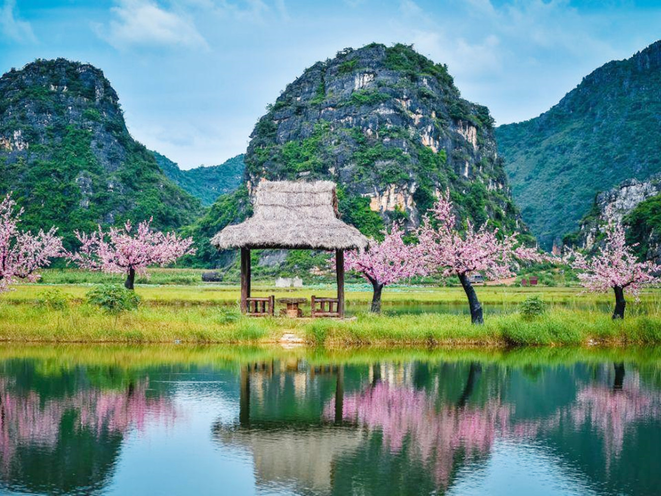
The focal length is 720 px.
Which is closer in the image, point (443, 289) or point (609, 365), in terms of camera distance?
point (609, 365)

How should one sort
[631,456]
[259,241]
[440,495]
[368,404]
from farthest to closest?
[259,241]
[368,404]
[631,456]
[440,495]

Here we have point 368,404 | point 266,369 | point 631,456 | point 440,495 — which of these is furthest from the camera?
point 266,369

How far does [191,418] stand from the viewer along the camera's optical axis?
12674mm

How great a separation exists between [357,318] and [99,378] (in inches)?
443

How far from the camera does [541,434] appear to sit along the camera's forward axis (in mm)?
12132

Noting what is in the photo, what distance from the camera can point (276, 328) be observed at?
23050 mm

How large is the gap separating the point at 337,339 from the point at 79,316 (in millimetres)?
8441

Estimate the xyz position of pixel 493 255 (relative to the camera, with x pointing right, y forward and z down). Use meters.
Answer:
(5.84, 25.98, 0.26)

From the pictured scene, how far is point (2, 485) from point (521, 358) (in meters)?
14.9

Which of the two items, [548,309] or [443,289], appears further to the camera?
[443,289]

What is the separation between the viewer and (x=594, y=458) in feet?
35.3

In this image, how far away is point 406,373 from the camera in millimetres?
17570

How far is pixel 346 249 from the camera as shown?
2520 centimetres

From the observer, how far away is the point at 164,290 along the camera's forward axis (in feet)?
147

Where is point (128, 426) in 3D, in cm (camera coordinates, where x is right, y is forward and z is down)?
(-338, 1195, 299)

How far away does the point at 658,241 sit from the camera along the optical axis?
74528 mm

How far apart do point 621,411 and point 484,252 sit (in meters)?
11.4

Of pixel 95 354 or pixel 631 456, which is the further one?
pixel 95 354

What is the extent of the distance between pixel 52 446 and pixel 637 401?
11.3m

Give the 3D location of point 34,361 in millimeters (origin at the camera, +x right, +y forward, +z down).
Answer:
(-7508, 18110, 2874)

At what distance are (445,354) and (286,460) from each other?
36.8 feet

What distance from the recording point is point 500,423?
12.8 metres
